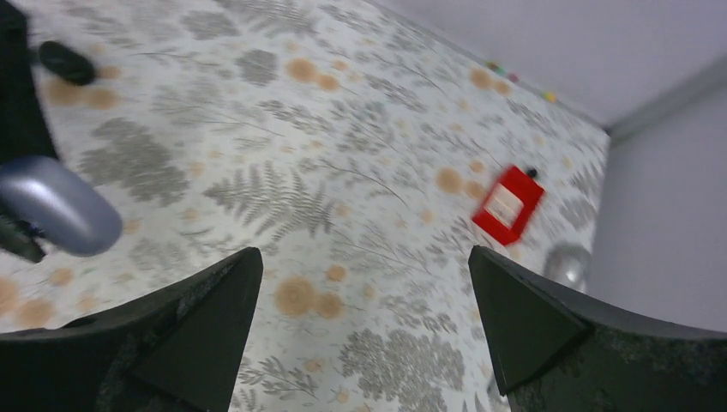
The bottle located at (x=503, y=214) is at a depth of 52.9 centimetres.
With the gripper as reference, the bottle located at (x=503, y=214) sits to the right.
